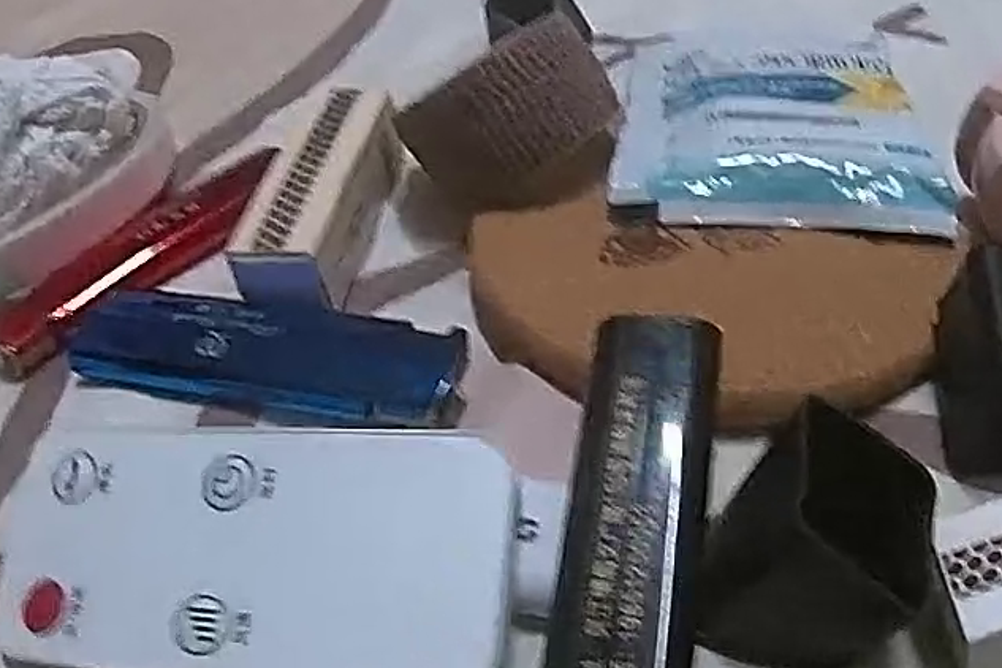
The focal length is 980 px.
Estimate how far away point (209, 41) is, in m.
0.26
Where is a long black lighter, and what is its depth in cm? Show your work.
Position in the image: (618, 645)
Opposite edges: (555, 590), (689, 603)
Size in the image = √((689 - 555)² + (603 - 590)²) = 135 px
True size ≈ 1.7 cm
Depth = focal length × true size / size in the image = 980 × 1.7 / 135 = 12.3 cm
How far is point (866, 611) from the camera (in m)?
0.12
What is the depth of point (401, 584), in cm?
13.0
